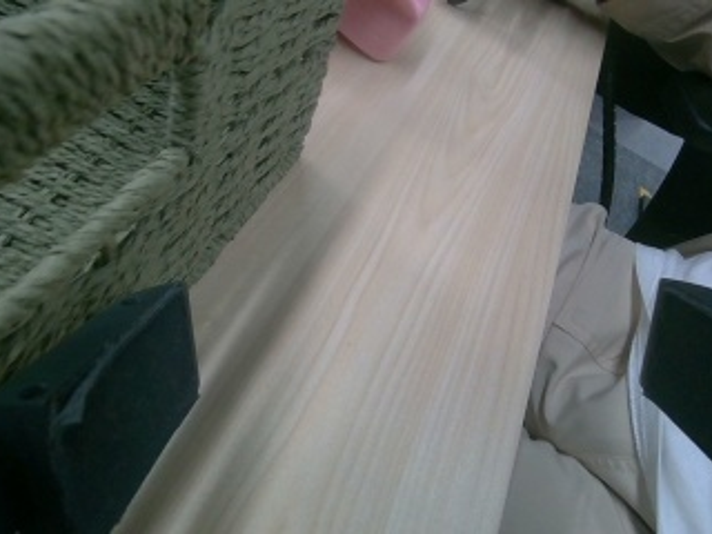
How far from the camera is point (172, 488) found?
145 mm

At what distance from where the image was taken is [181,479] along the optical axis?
14.7 centimetres

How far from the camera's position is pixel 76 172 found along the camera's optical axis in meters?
0.184

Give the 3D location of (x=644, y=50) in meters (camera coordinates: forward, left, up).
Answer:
(0.455, -0.279, 0.210)

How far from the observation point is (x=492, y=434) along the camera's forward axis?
185 mm

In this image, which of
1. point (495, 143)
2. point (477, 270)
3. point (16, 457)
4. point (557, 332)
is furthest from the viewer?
point (557, 332)

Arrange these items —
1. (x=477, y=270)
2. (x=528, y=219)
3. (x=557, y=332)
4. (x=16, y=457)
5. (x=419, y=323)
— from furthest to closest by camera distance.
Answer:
(x=557, y=332) > (x=528, y=219) > (x=477, y=270) > (x=419, y=323) > (x=16, y=457)

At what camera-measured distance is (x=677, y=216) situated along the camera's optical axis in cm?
46.1

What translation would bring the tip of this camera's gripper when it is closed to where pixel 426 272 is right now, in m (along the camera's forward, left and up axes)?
(0.103, -0.018, 0.005)

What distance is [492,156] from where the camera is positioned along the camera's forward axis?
274mm

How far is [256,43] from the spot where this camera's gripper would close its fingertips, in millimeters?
72

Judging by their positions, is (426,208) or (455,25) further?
(455,25)

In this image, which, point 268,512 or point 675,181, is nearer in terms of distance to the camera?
point 268,512

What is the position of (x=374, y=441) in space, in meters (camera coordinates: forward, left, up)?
(0.170, -0.007, -0.062)

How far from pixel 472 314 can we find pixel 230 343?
104 mm

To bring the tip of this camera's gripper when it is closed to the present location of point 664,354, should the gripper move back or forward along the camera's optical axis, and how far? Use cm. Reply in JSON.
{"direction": "back", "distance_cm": 2.6}

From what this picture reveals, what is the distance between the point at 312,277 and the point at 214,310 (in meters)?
0.041

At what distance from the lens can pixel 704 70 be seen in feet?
1.275

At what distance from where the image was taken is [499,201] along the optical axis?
0.256 metres

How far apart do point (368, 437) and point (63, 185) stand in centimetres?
14.3

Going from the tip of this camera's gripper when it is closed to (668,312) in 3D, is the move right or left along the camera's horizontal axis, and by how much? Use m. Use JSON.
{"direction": "right", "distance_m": 0.044}

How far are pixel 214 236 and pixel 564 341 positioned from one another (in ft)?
0.830

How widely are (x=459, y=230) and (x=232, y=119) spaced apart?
13.5cm

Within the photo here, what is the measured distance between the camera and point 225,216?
173 mm

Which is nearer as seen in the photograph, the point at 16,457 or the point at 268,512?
the point at 16,457

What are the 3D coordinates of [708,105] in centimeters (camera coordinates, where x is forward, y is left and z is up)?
(37.1, -28.0, 12.8)

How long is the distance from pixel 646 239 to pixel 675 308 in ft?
1.578
